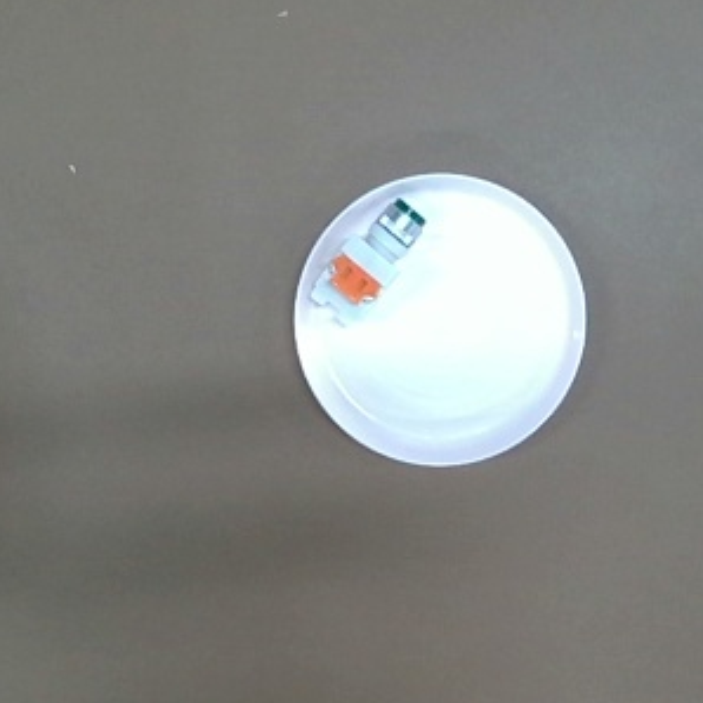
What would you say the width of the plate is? About 18.4cm
